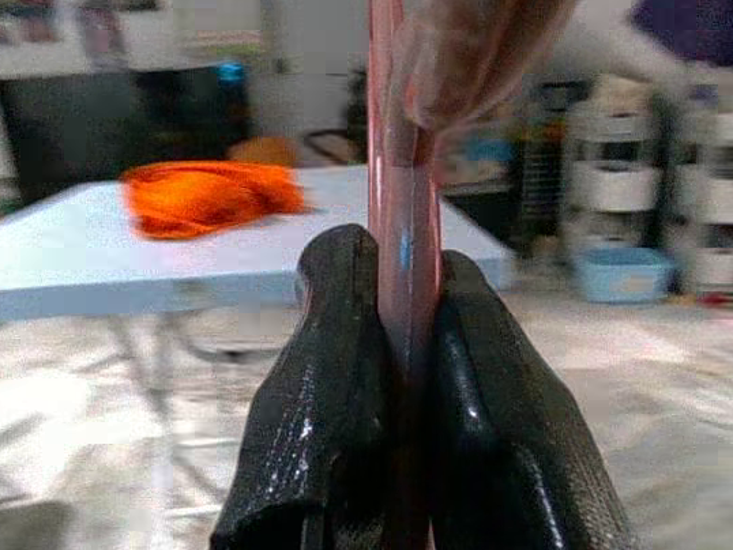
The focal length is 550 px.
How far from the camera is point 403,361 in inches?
2.80

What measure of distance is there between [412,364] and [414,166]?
1.01 inches

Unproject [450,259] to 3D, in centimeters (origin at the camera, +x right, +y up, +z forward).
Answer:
(1.2, 0.2, 8.2)

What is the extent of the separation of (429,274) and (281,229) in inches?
28.11

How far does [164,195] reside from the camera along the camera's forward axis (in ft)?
2.660

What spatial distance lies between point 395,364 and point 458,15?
46 mm

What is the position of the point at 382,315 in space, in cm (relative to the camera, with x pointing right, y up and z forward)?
(0.2, -0.5, 7.2)

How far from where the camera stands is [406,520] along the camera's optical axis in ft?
0.231

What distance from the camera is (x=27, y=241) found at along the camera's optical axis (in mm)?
762

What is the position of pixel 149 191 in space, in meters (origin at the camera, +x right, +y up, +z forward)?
(-0.324, 0.125, 0.816)

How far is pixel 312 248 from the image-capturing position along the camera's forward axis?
89mm

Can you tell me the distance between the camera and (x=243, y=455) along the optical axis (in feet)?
0.199

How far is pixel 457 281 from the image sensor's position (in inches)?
3.03

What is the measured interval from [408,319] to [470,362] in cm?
1.1

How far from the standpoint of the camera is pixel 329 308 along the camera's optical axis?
0.071 meters

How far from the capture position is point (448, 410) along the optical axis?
0.065m
